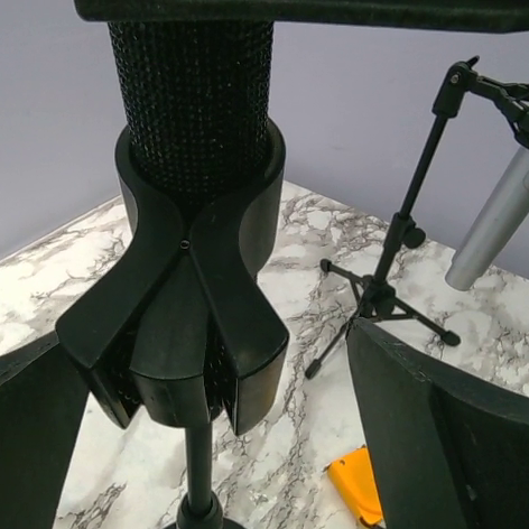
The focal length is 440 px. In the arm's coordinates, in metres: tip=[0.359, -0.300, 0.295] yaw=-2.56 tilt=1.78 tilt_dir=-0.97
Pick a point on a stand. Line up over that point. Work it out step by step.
Stand: pixel (201, 520)
Spot straight below the gripper: (221, 329)
Gap right in the image ≈ -0.004 m
Gap up in the image ≈ -0.014 m
Image right, in the arm's axes = (cos(yaw), sin(yaw)) = (cos(-2.56), sin(-2.56)) = (-0.836, -0.549)
Image up, in the arm's axes = (-sin(yaw), cos(yaw)) = (0.549, -0.836)
Move = gap right × image right + gap up × image up = -0.004 × (-0.836, -0.549) + (-0.014) × (0.549, -0.836) = (-0.004, 0.014) m
New position = tip + move = (0.359, -0.300) + (-0.004, 0.014) = (0.355, -0.286) m
Distance to move = √((-0.004)² + 0.014²) = 0.015 m
Lined up already (within 0.02 m)? 0.015 < 0.02, so yes
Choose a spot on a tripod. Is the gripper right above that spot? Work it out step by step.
Tripod: pixel (378, 299)
Spot straight below the gripper: (221, 329)
Gap right in the image ≈ 0.171 m
Gap up in the image ≈ 0.257 m
Image right, in the arm's axes = (cos(yaw), sin(yaw)) = (cos(-2.56), sin(-2.56)) = (-0.836, -0.549)
Image up, in the arm's axes = (-sin(yaw), cos(yaw)) = (0.549, -0.836)
Move = gap right × image right + gap up × image up = 0.171 × (-0.836, -0.549) + 0.257 × (0.549, -0.836) = (-0.002, -0.309) m
New position = tip + move = (0.359, -0.300) + (-0.002, -0.309) = (0.357, -0.609) m
Distance to move = √((-0.002)² + (-0.309)²) = 0.309 m
Lined up (within 0.02 m)? 0.309 ≥ 0.02, so no
